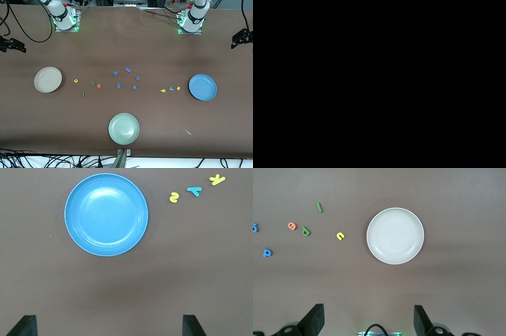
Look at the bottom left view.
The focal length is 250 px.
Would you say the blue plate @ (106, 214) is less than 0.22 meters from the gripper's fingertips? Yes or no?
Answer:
no
